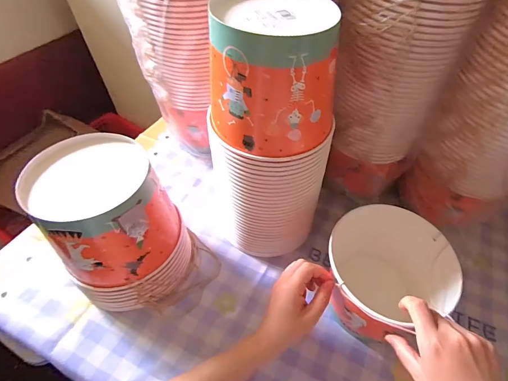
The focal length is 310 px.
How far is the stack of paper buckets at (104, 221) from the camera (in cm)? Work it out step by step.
Endpoints: (56, 143), (167, 295)
Real size ~ 25.4 cm
Size in the image = sqrt((167 - 56)**2 + (295 - 143)**2) = 188 px
Depth = focal length * real size / size in the image = 310 * 25.4 / 188 = 41.9 cm
